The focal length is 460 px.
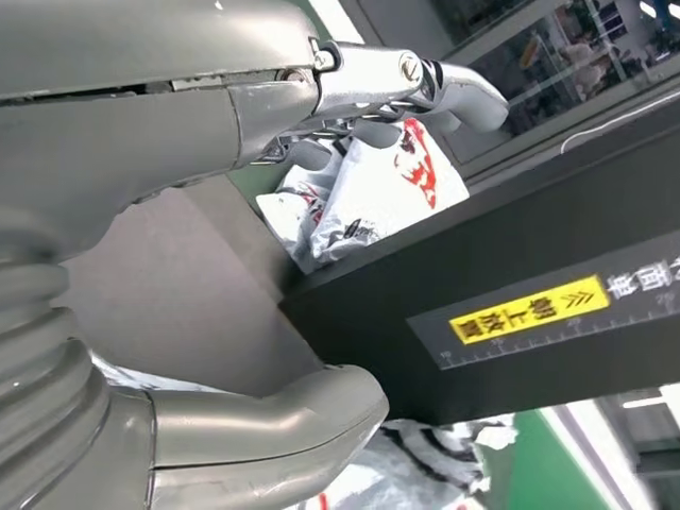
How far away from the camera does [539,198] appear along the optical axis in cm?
22.6

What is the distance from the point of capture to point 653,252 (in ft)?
0.71

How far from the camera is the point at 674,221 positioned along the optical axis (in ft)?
0.67

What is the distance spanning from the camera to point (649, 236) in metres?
0.21

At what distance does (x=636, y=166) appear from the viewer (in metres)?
0.20

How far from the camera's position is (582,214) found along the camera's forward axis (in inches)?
8.71
